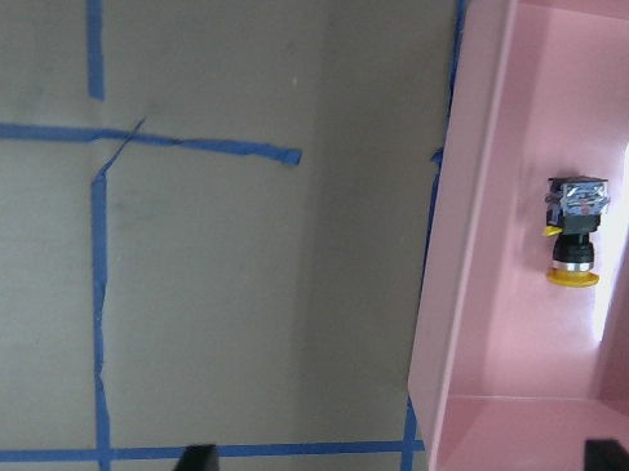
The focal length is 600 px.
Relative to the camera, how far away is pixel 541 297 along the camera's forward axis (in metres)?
0.457

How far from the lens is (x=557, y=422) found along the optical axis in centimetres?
45.1

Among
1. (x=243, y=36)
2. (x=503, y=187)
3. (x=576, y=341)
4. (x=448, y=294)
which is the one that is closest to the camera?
(x=448, y=294)

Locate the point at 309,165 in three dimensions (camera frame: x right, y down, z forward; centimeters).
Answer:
(-0.3, -4.9, 42.3)

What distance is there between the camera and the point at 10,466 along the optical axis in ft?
1.499

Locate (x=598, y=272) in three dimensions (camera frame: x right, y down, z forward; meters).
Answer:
(0.221, 0.029, 0.455)

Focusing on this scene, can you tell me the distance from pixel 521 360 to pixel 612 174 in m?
0.160

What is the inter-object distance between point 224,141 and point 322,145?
2.64 inches

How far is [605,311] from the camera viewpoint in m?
0.464

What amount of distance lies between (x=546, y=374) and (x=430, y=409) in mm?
143

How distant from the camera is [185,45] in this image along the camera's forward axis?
1.306ft

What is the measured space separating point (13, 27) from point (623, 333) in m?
0.492

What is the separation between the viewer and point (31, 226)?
41.7 centimetres

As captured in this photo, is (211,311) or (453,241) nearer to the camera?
(453,241)

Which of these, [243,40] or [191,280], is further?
[191,280]

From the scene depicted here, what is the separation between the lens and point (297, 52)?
40.5cm

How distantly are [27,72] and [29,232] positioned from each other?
10.5cm

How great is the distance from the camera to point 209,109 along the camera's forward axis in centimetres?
40.9

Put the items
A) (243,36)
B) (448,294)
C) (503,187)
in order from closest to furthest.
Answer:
(448,294) → (243,36) → (503,187)

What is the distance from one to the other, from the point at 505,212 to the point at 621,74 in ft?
0.423

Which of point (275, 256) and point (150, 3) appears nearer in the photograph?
point (150, 3)

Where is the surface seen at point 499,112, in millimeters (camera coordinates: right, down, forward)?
(131, -87, 421)

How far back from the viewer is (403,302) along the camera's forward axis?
45.3cm
